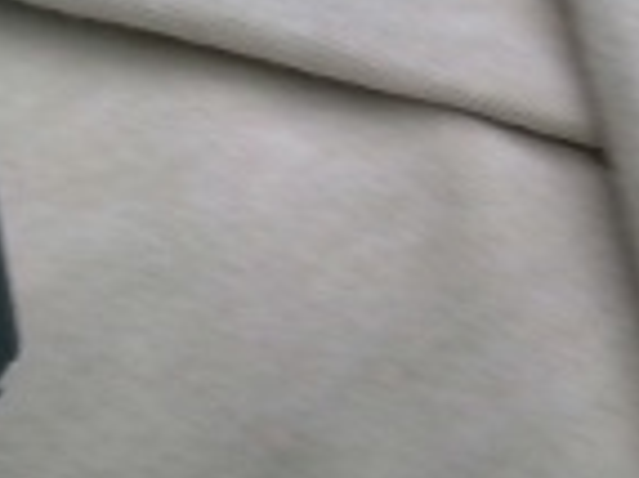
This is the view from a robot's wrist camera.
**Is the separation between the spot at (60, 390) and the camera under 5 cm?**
No

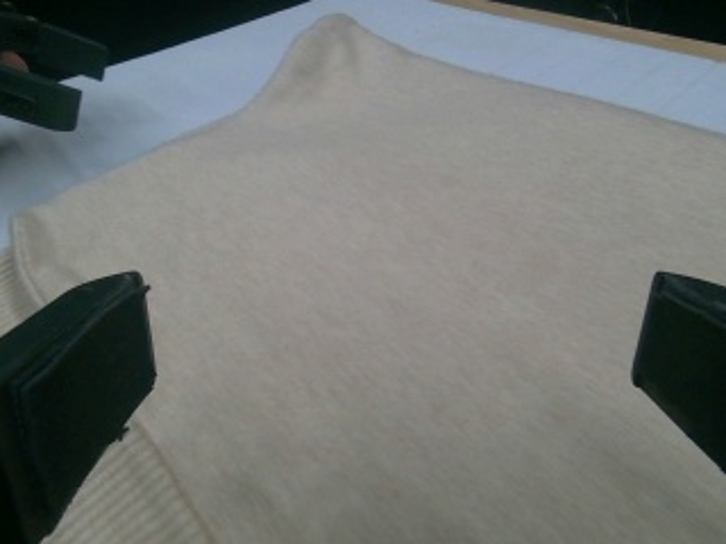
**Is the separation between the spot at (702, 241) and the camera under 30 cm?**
Yes

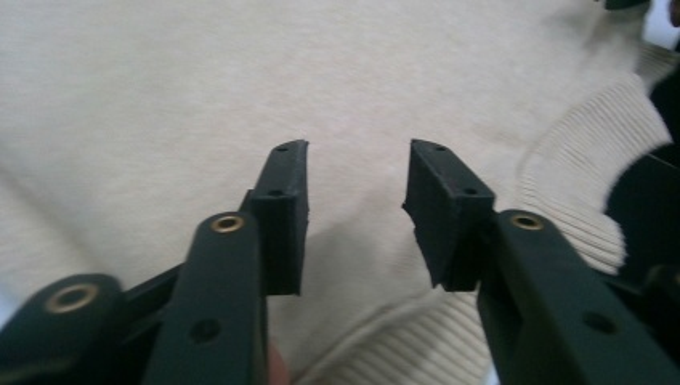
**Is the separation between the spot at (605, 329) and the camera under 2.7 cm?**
No

